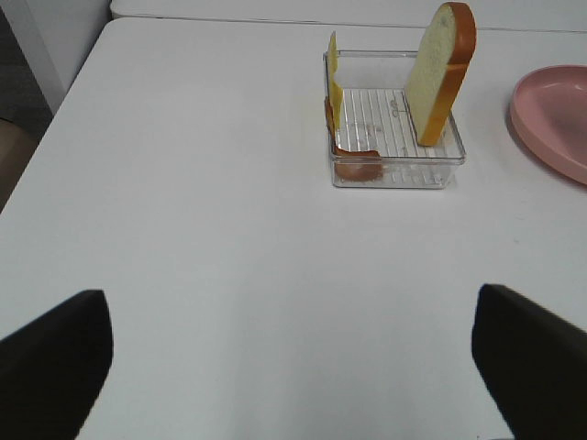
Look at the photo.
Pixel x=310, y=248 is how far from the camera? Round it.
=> 17 inches.
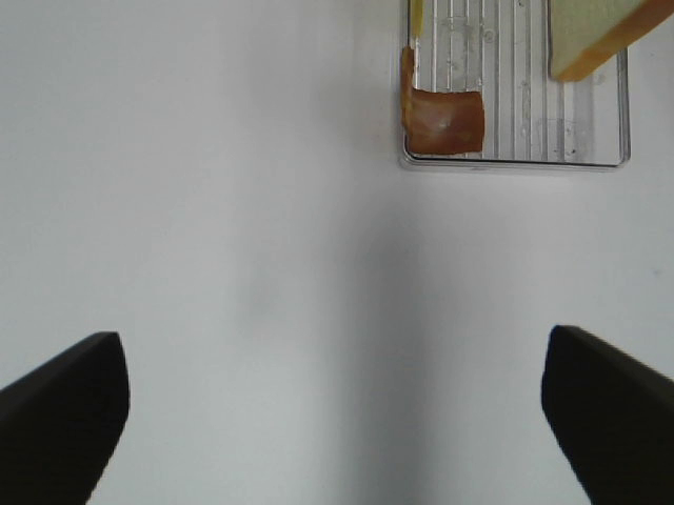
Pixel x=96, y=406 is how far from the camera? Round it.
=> 4 inches.
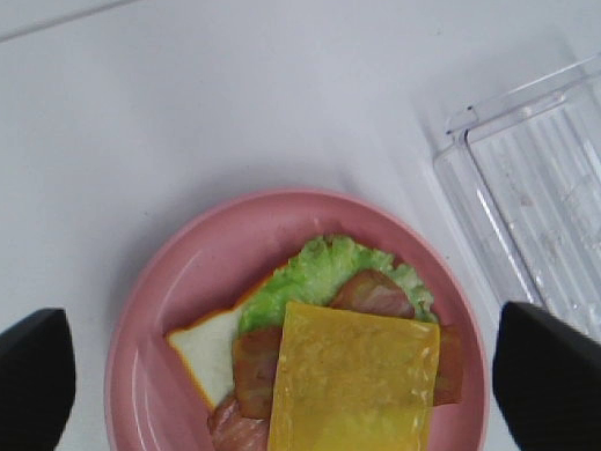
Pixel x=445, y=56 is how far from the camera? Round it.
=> 15 inches.
